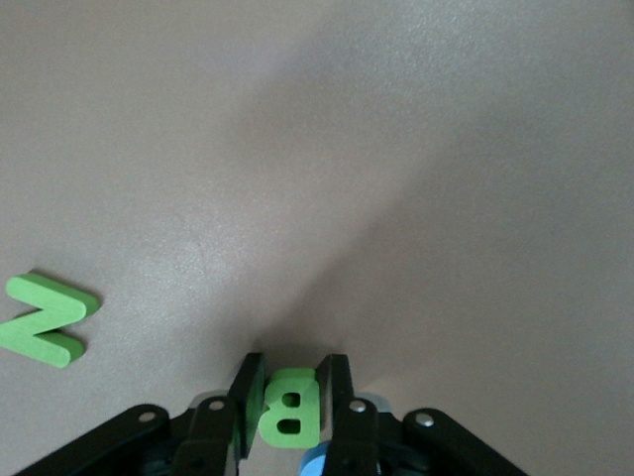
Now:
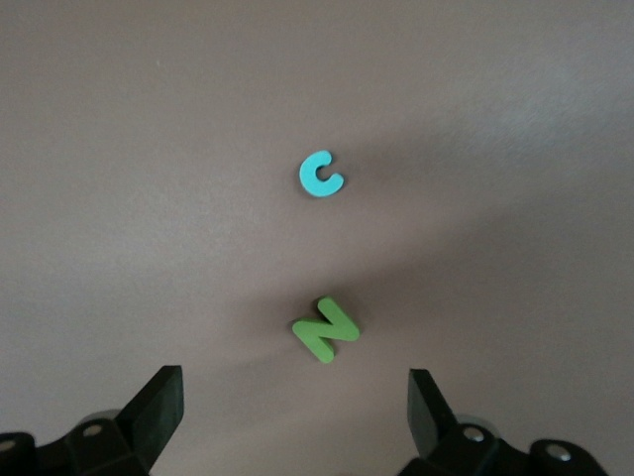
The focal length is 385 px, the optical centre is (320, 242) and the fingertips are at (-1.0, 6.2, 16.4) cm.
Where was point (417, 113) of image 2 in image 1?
out of view
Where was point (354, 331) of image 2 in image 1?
[76, 305]
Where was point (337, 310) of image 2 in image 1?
[35, 288]
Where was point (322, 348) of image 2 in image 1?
[48, 348]
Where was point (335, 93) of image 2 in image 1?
out of view
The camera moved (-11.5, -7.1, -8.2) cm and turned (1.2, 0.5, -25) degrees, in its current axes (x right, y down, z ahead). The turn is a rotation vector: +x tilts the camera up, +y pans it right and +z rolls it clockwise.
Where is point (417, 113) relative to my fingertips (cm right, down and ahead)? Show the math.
Match in image 1: out of view, so can't triangulate
Estimated depth: about 21.9 cm
Right of the camera = (x - centre x) * depth / focal length = (417 - 320) * 21.9 / 385 = 5.5 cm
Down from the camera = (y - centre y) * depth / focal length = (113 - 242) * 21.9 / 385 = -7.3 cm
From the fingertips = (right, down, depth) - fingertips = (5.5, -7.3, 21.9) - (-1.0, 6.2, 16.4) = (6.5, -13.5, 5.5) cm
Would closing now pinch that exact spot? no
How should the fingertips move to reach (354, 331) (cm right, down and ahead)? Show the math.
Match in image 1: (76, 305)
Lens distortion: small
Without the rotation = (76, 305) rotated by (-1.2, -0.5, 25) degrees = (66, 203)
Parallax in x = 66 - 354 = -288 px
Pixels from centre = 66 - 320 = -254 px
Depth = (focal length * move right - pixels from centre * move ahead) / parallax = (385 * (-11.5) - (-254) * (-8.2)) / (-288) = (-4427.5 - 2082.8) / (-288) = -6510.3 / (-288) = 22.6 cm
Right of the camera = (x - centre x) * depth / focal length = (354 - 320) * 22.6 / 385 = 2.0 cm
Down from the camera = (y - centre y) * depth / focal length = (331 - 242) * 22.6 / 385 = 5.2 cm
From the fingertips = (right, down, depth) - fingertips = (2.0, 5.2, 22.6) - (-1.0, 6.2, 16.4) = (3.0, -1.0, 6.2) cm
Would closing now pinch that exact spot? no
